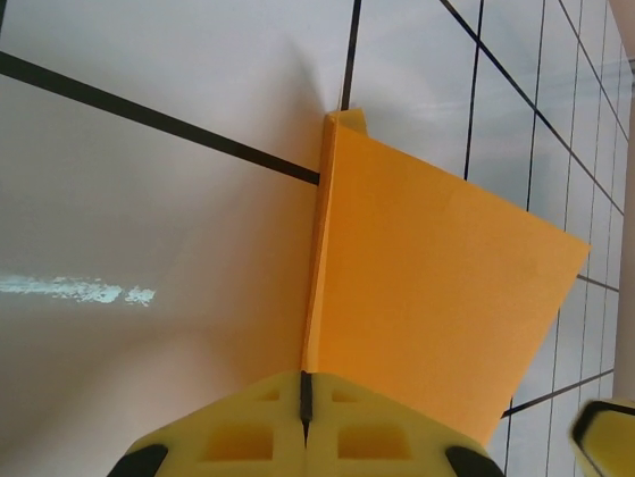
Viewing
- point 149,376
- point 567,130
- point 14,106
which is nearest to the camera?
point 14,106

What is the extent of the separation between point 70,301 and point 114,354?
0.01m

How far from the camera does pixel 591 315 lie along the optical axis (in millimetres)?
471

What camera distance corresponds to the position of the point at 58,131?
0.09 m

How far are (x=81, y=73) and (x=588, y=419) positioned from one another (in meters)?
0.17

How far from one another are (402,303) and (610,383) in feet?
1.90

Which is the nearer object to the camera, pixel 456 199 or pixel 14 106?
pixel 14 106

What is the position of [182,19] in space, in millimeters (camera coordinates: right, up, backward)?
(-32, 52, -104)

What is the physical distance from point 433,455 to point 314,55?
0.385 feet

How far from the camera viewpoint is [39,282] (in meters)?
0.08

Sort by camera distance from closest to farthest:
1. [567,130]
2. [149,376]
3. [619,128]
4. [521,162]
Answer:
[149,376] < [521,162] < [567,130] < [619,128]

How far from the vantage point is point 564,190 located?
36.9 centimetres

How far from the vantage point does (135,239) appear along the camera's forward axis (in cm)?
9.8

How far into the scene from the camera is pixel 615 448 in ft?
0.45

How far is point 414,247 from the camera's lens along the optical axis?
13.4 centimetres

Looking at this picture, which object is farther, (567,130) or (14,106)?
(567,130)

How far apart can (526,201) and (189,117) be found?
0.836 ft

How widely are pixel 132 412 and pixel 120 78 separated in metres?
0.07

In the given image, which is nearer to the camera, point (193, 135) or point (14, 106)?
point (14, 106)

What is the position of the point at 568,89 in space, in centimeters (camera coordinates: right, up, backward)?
(20.5, 12.2, -37.1)

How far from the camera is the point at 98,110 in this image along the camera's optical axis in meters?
0.09

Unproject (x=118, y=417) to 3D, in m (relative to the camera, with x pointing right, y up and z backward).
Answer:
(-0.044, -0.039, -0.097)

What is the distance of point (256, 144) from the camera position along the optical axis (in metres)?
0.12
